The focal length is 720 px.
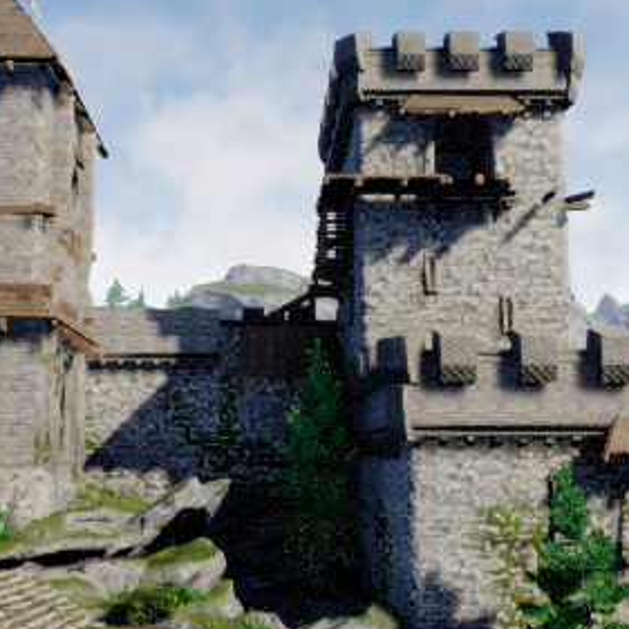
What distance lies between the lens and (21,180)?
24635mm

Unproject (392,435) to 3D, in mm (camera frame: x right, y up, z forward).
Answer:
(2900, -4625, 27032)

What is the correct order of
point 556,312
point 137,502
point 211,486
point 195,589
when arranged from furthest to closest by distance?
point 137,502 → point 556,312 → point 211,486 → point 195,589

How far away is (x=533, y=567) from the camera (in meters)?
26.6

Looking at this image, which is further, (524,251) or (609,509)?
(524,251)

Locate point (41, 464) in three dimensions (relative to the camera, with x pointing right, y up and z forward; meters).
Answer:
(-9.20, -5.06, 23.13)

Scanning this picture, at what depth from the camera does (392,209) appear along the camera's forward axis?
34.6 metres

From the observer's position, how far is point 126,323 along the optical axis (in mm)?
39896

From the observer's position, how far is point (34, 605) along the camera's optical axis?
19.1m

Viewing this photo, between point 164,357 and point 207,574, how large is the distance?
15.8 metres

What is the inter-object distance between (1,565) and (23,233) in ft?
36.3

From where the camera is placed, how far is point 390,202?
34687mm

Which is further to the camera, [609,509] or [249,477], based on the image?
[249,477]

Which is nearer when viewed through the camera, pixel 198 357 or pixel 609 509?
pixel 609 509

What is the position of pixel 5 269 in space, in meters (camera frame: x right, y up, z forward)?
(-10.59, 1.49, 23.98)

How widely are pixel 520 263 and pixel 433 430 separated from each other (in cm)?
1135

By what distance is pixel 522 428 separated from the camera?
89.4ft

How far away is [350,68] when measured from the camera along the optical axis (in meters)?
35.2

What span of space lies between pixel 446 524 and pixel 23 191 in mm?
19423

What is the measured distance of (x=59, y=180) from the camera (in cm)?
2585

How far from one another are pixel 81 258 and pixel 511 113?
70.2 ft

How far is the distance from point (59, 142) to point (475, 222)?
1904 centimetres

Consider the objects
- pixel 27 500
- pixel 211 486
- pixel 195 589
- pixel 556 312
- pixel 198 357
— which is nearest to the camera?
pixel 27 500
